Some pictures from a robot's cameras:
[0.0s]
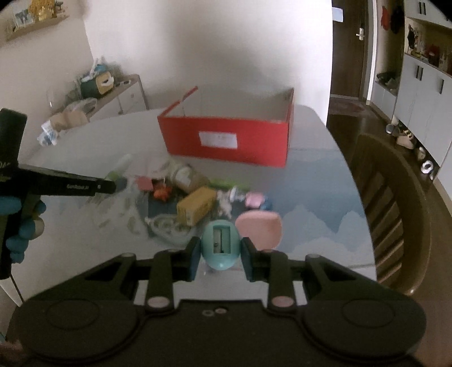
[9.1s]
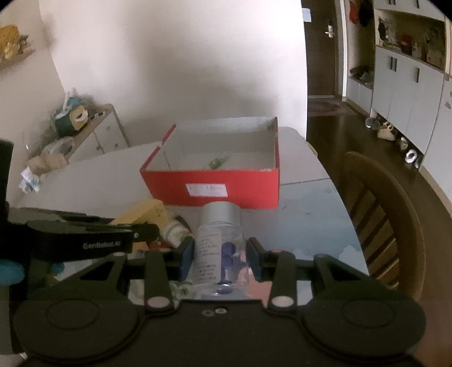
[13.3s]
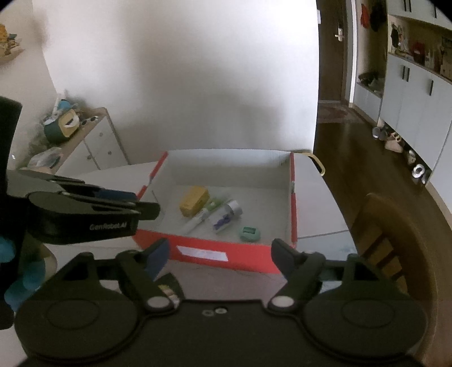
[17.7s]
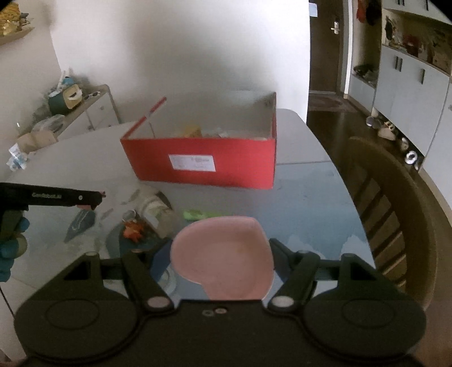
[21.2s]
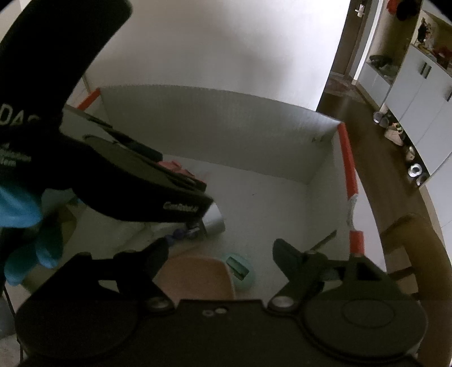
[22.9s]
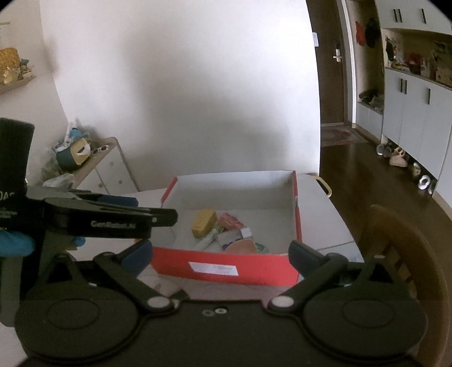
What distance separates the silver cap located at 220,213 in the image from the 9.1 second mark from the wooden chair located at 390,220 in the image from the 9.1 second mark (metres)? 0.433 m
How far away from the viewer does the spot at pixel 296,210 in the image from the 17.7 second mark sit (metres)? 0.317 m
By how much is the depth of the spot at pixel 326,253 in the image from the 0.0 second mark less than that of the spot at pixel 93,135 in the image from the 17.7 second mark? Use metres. 0.364 m
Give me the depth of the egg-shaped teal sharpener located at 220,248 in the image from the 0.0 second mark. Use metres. 0.136 m
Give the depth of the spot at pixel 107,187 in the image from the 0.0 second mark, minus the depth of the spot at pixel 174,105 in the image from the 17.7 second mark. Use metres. -0.274 m
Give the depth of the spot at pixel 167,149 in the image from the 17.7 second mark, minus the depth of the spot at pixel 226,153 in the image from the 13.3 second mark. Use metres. -0.089 m
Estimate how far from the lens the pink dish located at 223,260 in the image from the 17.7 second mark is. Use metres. 0.137 m
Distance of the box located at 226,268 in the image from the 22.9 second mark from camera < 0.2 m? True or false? false
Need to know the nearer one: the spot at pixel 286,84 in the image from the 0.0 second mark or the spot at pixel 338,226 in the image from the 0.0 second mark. the spot at pixel 338,226 in the image from the 0.0 second mark
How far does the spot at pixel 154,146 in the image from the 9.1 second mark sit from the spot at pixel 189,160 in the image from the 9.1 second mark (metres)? 0.188 m
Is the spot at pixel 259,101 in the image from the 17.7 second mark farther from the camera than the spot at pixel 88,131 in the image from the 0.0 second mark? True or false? false
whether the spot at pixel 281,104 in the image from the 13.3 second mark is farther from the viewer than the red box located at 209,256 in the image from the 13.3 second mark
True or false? true
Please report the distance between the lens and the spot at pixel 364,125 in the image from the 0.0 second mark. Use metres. 1.868 m
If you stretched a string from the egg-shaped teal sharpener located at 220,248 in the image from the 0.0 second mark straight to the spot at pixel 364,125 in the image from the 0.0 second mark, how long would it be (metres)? 2.476 m
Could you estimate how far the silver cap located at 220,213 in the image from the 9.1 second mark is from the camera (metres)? 0.154 m
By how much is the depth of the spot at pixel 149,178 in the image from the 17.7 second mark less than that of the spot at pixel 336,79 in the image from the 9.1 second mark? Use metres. 1.908 m
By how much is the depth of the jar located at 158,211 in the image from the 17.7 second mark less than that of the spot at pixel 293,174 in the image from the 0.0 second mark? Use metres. 0.100 m
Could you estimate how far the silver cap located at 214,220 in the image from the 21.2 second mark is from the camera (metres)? 0.194 m
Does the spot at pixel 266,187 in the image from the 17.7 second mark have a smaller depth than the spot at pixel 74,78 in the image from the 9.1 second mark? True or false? true
